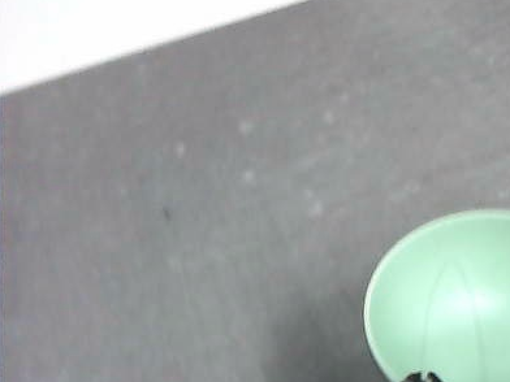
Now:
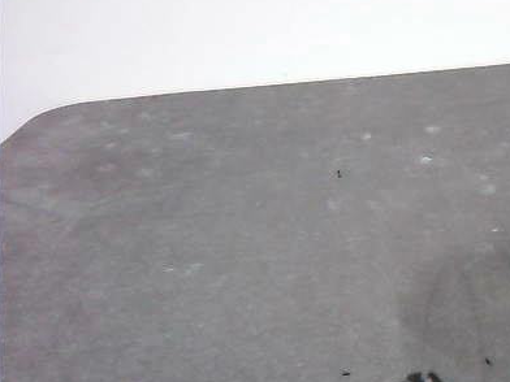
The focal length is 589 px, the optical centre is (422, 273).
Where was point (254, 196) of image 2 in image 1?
[90, 267]
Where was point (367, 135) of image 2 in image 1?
[181, 148]
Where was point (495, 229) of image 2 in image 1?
[330, 262]
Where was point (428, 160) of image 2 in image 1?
[252, 177]
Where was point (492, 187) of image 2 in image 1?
[319, 206]
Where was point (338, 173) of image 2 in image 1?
[166, 213]
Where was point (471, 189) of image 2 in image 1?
[300, 211]
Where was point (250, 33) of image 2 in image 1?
[8, 30]
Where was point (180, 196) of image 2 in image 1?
[13, 283]
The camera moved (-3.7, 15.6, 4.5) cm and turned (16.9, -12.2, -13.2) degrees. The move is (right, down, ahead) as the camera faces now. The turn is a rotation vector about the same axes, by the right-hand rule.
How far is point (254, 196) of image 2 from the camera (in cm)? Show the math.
In image 1: (90, 267)
Lens distortion: small
With the camera's turn undone = (90, 267) rotated by (-16.9, 12.2, 13.2) degrees = (224, 378)
Disparity in y = 378 − 196 = 182 px
Pixels from centre = 378 − 273 = 105 px
Depth = (focal length × move down − pixels from centre × move ahead) ÷ disparity = (589 × 15.6 − 105 × 4.5) ÷ 182 = (9188.4 − 472.5) ÷ 182 = 8715.9 ÷ 182 = 47.9 cm
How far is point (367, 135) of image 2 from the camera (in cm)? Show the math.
In image 1: (181, 148)
Lens distortion: small
With the camera's turn undone = (181, 148) rotated by (-16.9, 12.2, 13.2) degrees = (334, 291)
Disparity in y = 291 − 135 = 156 px
Pixels from centre = 291 − 273 = 18 px
Depth = (focal length × move down − pixels from centre × move ahead) ÷ disparity = (589 × 15.6 − 18 × 4.5) ÷ 156 = (9188.4 − 81) ÷ 156 = 9107.4 ÷ 156 = 58.4 cm
